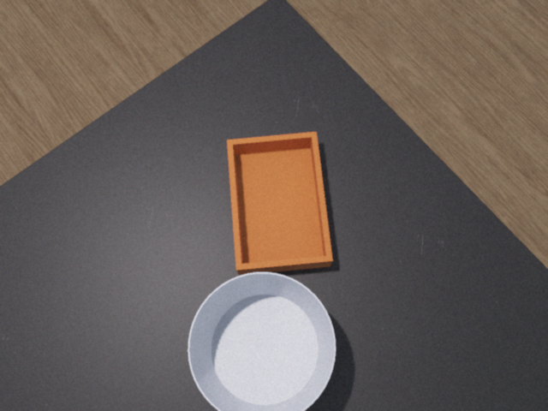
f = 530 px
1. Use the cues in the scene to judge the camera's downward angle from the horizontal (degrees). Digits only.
73
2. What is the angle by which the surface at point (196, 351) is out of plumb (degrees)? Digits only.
7
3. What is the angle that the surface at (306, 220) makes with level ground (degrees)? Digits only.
0
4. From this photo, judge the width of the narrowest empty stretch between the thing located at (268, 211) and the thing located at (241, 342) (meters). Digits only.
0.018
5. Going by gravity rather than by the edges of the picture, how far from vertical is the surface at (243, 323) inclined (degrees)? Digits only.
90
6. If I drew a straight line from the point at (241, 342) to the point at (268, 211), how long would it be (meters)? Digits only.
0.161
